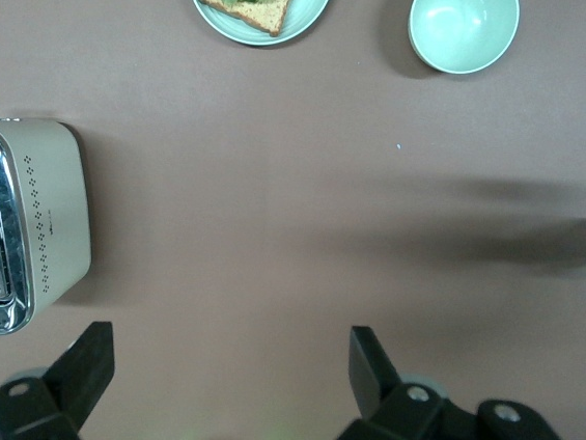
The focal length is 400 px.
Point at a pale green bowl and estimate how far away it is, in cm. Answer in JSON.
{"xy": [464, 18], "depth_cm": 53.8}
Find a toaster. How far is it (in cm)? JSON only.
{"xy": [0, 223], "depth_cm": 44.4}
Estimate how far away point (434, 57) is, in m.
0.541
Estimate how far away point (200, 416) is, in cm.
67.6
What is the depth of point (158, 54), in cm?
57.2
